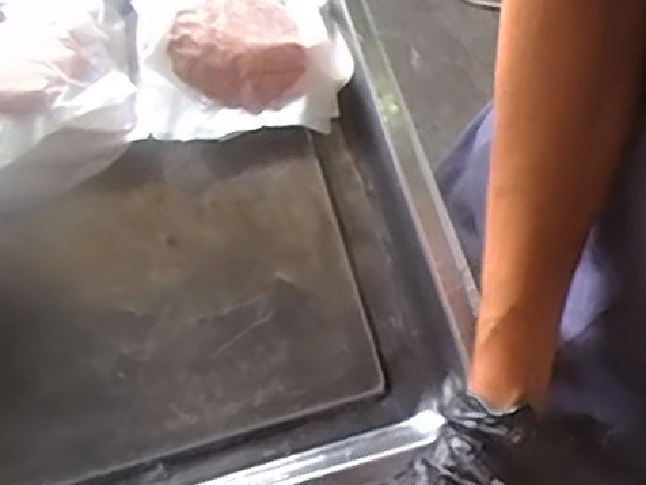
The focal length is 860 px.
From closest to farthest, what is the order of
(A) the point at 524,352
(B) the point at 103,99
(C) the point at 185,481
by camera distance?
(A) the point at 524,352, (C) the point at 185,481, (B) the point at 103,99

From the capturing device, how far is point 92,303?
521mm

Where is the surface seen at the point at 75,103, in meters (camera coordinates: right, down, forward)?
(-0.145, -0.082, 0.515)

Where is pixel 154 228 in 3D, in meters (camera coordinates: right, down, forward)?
(-0.103, -0.009, 0.537)

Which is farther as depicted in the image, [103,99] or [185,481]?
[103,99]

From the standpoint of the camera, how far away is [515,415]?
357mm

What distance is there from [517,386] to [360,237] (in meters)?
0.19

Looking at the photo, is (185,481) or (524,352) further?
(185,481)

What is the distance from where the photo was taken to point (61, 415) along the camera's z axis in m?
0.49

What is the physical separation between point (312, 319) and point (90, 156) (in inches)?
6.62

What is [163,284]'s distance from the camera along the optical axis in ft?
1.72

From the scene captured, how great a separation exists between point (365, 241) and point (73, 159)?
0.600ft

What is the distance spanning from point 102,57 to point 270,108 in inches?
4.39

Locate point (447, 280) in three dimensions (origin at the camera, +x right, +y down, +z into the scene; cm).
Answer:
(6.9, 2.1, 47.4)

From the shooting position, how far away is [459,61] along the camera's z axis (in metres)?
1.36

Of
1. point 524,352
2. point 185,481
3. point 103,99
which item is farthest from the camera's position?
point 103,99

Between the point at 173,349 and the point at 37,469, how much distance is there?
9.4 centimetres

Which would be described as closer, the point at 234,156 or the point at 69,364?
the point at 69,364

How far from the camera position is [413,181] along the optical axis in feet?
1.63

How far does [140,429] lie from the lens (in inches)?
19.15

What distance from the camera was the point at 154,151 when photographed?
54.8 cm

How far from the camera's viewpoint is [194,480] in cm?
47.6
